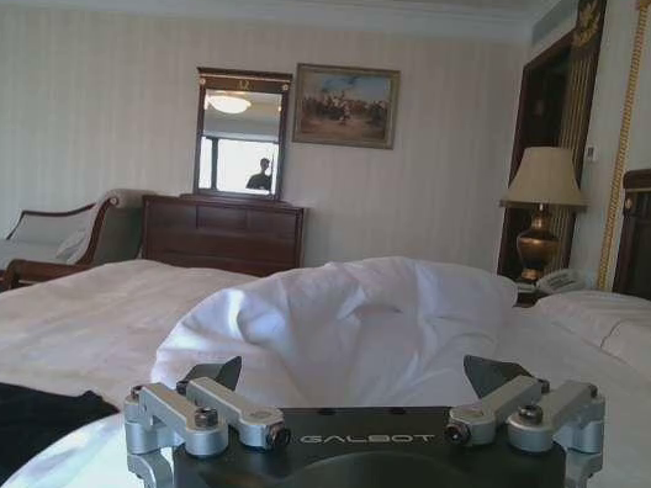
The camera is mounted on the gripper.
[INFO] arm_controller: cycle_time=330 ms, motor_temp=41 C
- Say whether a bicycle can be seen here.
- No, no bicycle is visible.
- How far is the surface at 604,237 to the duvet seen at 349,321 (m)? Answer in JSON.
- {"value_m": 2.2}
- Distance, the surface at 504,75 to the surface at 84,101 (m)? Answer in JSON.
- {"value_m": 3.3}
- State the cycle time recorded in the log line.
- 330 ms
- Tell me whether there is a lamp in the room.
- Yes, there is a lamp with a beige shade on the right.
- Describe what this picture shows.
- A robot gripper is held over a bed with rumpled white bedding in a room with a dark wooden dresser, a mirror, a framed painting and a table lamp.
